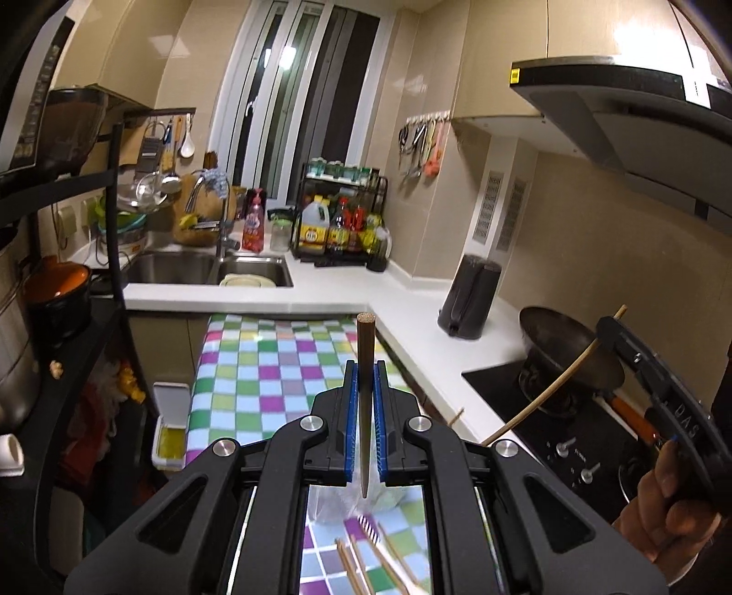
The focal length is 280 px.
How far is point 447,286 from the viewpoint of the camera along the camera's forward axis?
1.197 metres

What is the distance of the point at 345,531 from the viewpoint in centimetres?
31.7

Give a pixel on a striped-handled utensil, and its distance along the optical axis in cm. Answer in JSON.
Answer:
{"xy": [370, 529], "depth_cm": 32.5}

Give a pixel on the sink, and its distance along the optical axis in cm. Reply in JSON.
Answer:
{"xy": [205, 267], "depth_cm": 106.9}

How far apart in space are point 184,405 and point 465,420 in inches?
36.90

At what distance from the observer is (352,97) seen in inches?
46.63

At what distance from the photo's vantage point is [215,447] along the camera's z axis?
0.202ft

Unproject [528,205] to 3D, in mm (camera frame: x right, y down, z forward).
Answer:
(663, -378, 976)

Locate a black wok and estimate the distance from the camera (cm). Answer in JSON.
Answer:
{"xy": [567, 348], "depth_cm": 66.6}

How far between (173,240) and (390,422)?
1.394m

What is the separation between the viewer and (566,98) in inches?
14.36

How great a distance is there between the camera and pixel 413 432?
0.074 meters

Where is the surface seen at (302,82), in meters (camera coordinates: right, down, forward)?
(-0.322, -1.074, 1.073)

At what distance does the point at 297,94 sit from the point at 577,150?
1258 mm

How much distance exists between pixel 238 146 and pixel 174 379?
3.585 ft

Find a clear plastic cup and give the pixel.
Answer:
(347,505)

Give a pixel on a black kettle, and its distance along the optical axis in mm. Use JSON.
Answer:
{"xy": [469, 298], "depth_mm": 790}

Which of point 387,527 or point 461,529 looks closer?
point 461,529

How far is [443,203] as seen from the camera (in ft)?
3.324

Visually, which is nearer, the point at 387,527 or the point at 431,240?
the point at 387,527

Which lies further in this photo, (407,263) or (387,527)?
(407,263)

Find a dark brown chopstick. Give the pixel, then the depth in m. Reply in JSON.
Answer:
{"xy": [366, 393], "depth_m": 0.119}

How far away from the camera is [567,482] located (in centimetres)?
35.5
